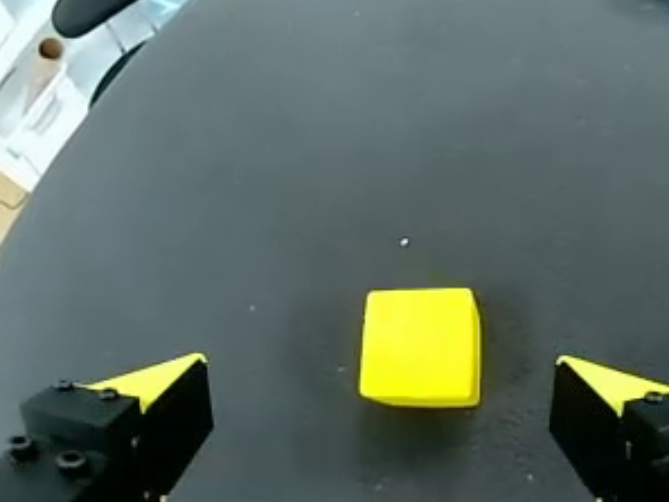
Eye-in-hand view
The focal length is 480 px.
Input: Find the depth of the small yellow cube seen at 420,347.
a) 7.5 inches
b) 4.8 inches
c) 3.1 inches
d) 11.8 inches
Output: b) 4.8 inches
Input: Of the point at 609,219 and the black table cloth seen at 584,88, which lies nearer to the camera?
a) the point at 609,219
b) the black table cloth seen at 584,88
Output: a) the point at 609,219
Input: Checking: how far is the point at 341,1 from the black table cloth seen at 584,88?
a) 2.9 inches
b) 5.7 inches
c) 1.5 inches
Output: b) 5.7 inches
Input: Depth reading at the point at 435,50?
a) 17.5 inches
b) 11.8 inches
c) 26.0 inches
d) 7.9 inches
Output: d) 7.9 inches
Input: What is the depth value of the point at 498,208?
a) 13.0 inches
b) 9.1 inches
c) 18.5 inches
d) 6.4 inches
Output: d) 6.4 inches
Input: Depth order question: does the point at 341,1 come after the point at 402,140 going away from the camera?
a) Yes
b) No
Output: a) Yes
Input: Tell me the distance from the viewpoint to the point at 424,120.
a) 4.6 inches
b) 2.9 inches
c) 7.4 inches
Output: c) 7.4 inches
